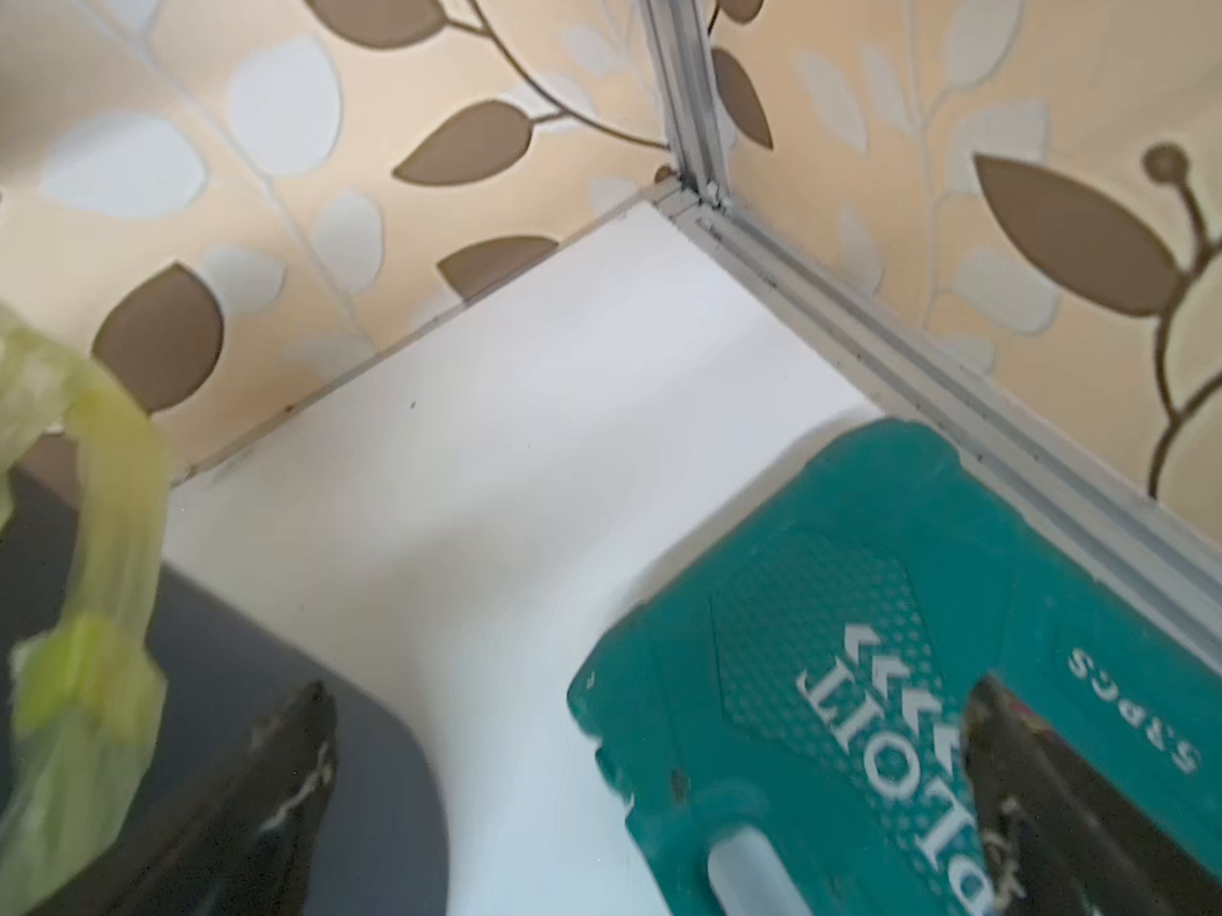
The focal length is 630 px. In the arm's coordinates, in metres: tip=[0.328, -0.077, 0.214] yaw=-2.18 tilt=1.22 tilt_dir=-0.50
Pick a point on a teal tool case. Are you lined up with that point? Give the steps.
Teal tool case: at (850, 596)
Going straight down, the gripper lands at: (782, 864)
Gap right in the image ≈ 0.037 m
Gap up in the image ≈ 0.081 m
Image right, in the arm's axes = (cos(yaw), sin(yaw)) = (cos(-2.18), sin(-2.18)) = (-0.572, -0.820)
Image up, in the arm's axes = (-sin(yaw), cos(yaw)) = (0.820, -0.572)
Move = gap right * image right + gap up * image up = 0.037 * (-0.572, -0.820) + 0.081 * (0.820, -0.572) = (0.045, -0.077) m
New position = tip + move = (0.328, -0.077) + (0.045, -0.077) = (0.373, -0.154) m
Length of the move = sqrt(0.045^2 + (-0.077)^2) = 0.089 m
Lined up (within 0.02 m)? 0.089 >= 0.02, so no
